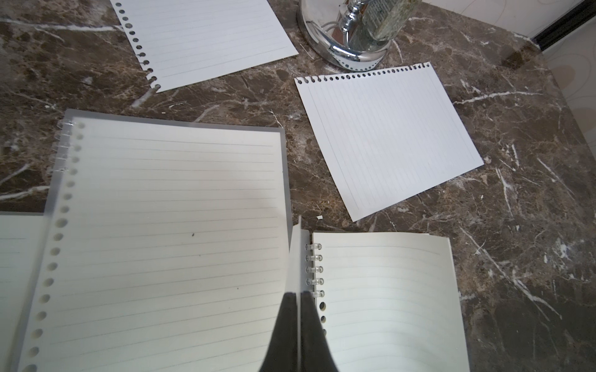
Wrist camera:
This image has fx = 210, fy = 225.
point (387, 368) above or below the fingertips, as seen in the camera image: Below
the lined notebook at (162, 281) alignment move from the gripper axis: Left: 10 cm; down: 5 cm
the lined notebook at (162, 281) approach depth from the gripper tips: 5 cm
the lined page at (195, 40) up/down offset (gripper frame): Up: 12 cm
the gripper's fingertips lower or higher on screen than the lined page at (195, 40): Lower
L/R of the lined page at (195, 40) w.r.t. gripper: Left
